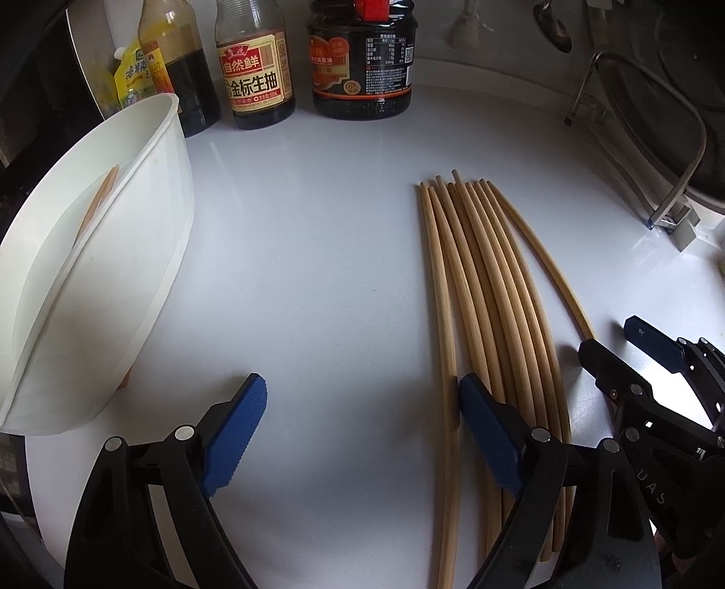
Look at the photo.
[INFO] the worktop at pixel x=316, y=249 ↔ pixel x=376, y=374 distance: 7.5 centimeters
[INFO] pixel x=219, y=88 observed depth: 24.3 centimeters
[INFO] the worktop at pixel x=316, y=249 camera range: 15.1 centimeters
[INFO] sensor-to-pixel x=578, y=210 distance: 17.6 centimeters
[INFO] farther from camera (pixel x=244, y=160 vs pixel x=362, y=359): pixel x=244, y=160
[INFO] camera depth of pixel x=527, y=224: 16.4 centimeters
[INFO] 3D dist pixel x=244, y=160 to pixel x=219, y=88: 18.4 centimeters
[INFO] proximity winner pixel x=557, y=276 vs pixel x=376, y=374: pixel x=376, y=374
